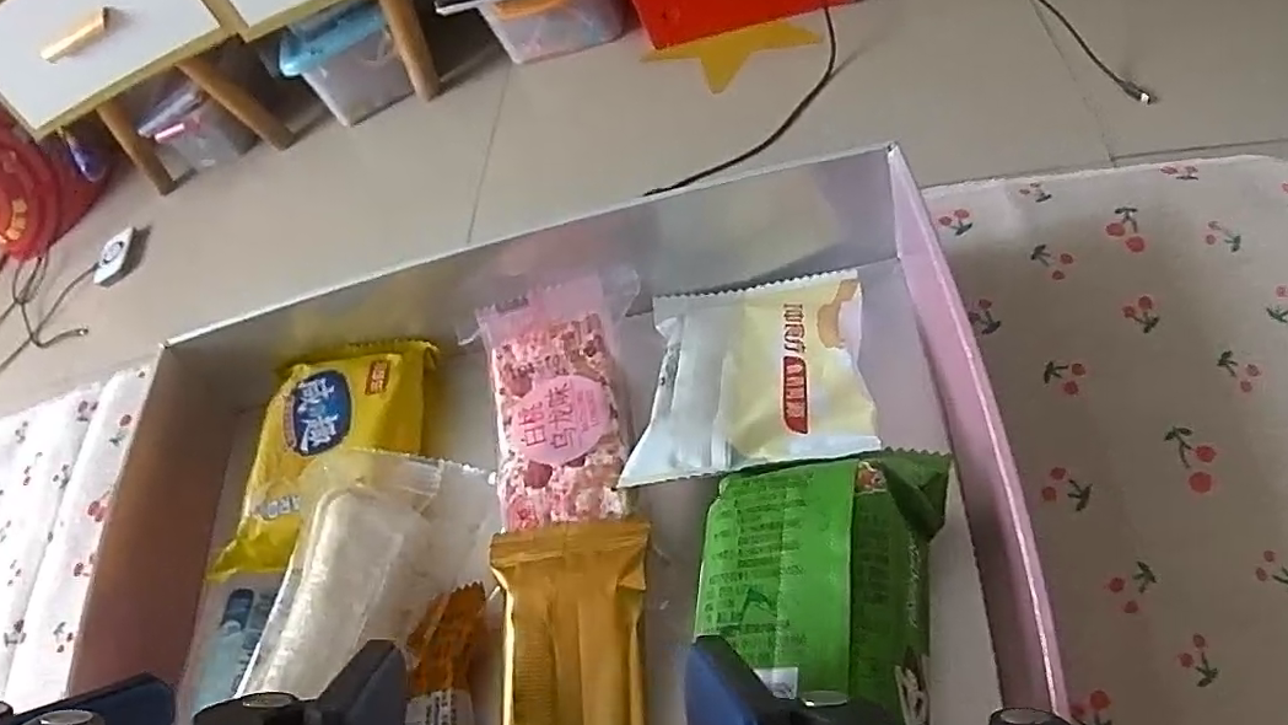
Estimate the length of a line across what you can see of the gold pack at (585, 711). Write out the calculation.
Actual span ≈ 3.3 cm
Edge pixels: (504, 712), (647, 711)
Span in pixels = √((647 - 504)² + (712 - 711)²) = 143 px
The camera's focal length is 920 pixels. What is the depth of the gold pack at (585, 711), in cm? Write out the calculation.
Depth = focal length × actual span / span in pixels = 920 × 3.3 / 143 = 21.2 cm
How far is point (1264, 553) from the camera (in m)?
0.172
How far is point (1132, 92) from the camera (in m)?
0.643
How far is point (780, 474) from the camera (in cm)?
19.2
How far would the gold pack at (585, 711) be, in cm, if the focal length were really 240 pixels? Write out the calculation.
Depth = focal length × actual span / span in pixels = 240 × 3.3 / 143 = 5.5 cm
